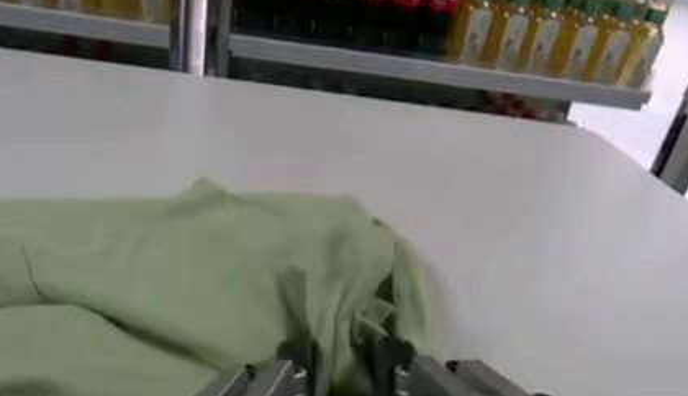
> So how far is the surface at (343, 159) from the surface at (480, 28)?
It's about 79.5 centimetres.
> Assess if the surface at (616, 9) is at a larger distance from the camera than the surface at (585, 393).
yes
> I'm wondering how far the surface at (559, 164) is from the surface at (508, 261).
roughly 20.4 centimetres
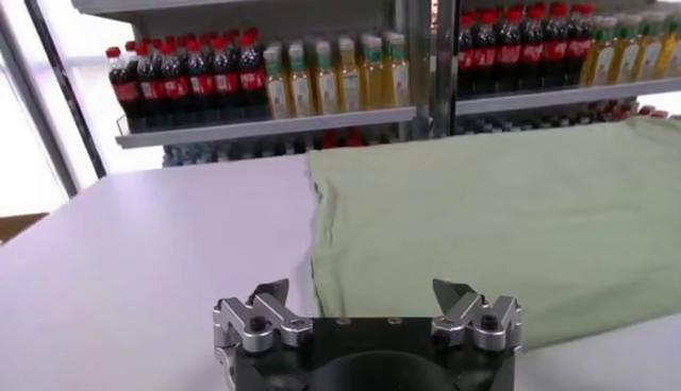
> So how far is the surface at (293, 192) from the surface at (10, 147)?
It's about 204.5 centimetres.
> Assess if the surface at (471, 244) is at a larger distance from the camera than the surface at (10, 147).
no
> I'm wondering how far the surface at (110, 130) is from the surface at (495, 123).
roughly 168.4 centimetres
